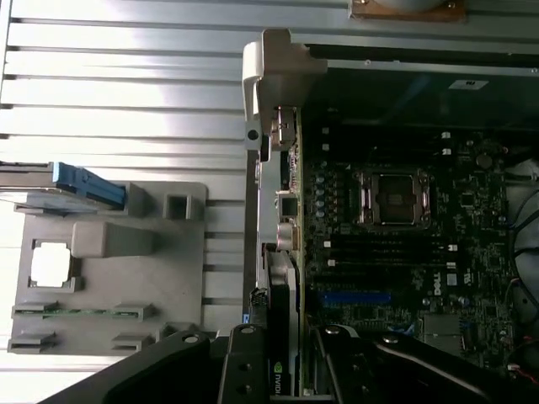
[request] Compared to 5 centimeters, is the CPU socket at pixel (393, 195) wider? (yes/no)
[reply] yes
